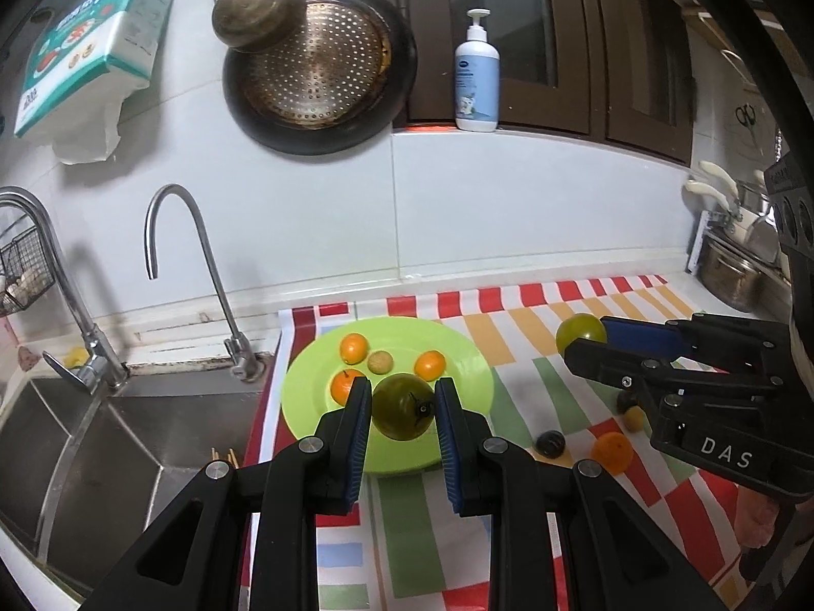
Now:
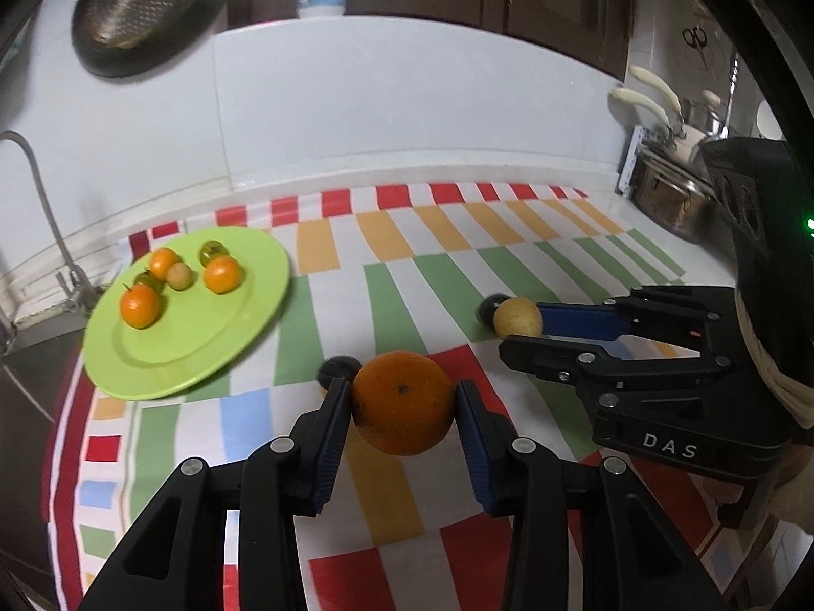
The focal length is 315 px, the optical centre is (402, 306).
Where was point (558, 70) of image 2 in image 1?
[648, 174]
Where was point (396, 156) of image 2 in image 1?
[533, 258]
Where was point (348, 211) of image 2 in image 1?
[501, 307]
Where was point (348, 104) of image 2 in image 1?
[502, 215]
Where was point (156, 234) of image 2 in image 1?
[323, 312]
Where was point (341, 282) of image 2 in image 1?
[520, 373]
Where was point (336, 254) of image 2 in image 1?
[507, 348]
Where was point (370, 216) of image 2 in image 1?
[519, 312]
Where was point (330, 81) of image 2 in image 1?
[490, 193]
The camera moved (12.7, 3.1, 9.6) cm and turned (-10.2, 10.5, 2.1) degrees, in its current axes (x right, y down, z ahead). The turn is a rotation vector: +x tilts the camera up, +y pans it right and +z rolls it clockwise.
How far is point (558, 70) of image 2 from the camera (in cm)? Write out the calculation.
Same point in image 1: (648, 174)
Lens distortion: too large to triangulate
Depth ≈ 34.4 cm
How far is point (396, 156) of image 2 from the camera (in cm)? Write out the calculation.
Same point in image 1: (533, 258)
Lens distortion: too large to triangulate
Depth ≈ 38.4 cm
